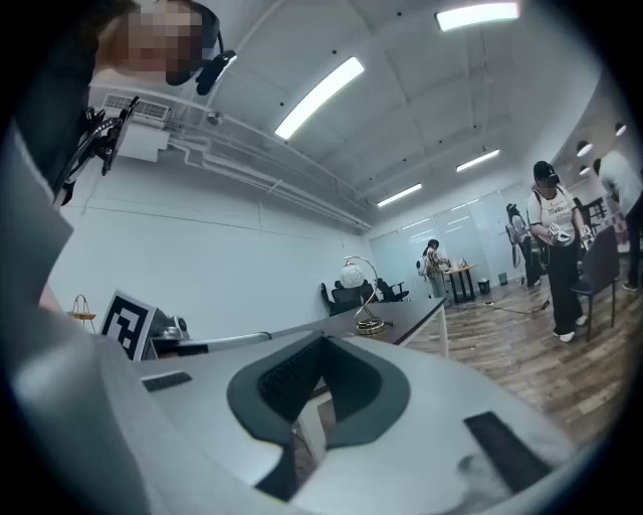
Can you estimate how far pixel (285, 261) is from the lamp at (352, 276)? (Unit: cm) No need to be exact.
200cm
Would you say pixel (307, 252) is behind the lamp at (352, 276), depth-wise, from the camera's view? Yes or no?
yes
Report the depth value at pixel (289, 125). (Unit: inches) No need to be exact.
53in
